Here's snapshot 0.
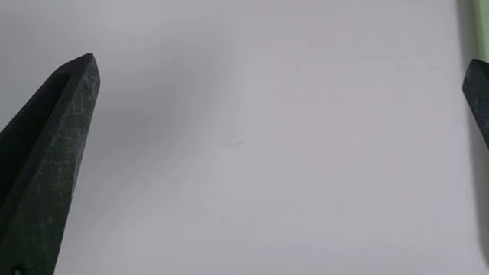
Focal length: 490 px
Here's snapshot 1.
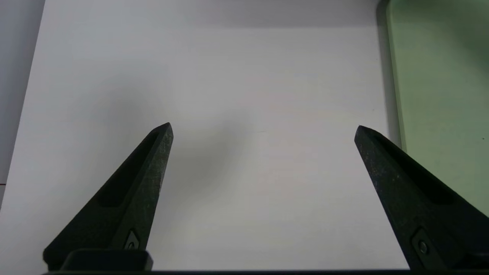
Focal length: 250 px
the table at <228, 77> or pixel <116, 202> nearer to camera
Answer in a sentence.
The closer one is pixel <116, 202>.
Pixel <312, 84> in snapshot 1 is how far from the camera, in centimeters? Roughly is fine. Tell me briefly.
Roughly 28 centimeters from the viewpoint.
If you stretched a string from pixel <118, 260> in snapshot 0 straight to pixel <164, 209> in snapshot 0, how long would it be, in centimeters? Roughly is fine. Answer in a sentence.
They're about 4 centimeters apart.
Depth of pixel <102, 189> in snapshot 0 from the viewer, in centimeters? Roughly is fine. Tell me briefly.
Depth: 30 centimeters.
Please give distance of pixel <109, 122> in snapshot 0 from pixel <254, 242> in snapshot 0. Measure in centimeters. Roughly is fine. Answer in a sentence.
My estimate is 11 centimeters.
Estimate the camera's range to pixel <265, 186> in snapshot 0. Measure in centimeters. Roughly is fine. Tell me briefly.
Somewhere near 30 centimeters.
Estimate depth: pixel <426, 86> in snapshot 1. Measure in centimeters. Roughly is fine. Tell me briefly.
27 centimeters.
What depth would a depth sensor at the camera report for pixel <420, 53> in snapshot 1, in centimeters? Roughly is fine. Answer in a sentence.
It's roughly 28 centimeters from the lens.
